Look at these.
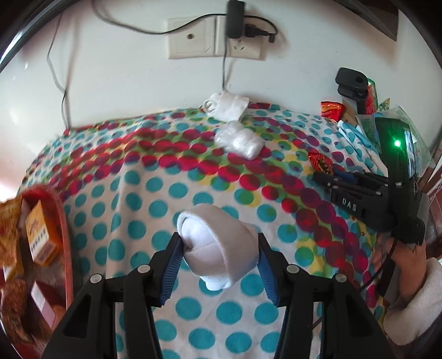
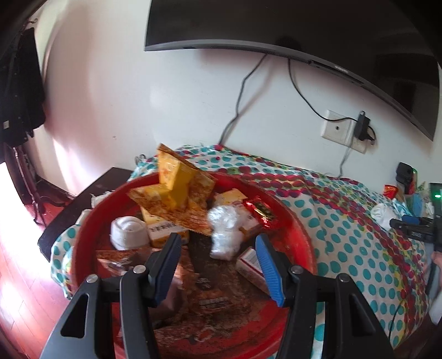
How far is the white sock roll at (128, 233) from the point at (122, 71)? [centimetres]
Roughly 57.9 cm in a straight line.

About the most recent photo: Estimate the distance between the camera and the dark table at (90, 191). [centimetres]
The camera is 51.1 cm from the dark table at (90, 191).

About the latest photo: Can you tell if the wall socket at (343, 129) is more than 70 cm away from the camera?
nope

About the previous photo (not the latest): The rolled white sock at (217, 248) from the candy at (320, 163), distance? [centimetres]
That's roughly 22.2 cm.

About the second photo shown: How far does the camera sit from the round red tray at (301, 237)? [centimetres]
Roughly 21.7 cm.

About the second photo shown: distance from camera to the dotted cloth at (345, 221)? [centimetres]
Approximately 30.0 cm.

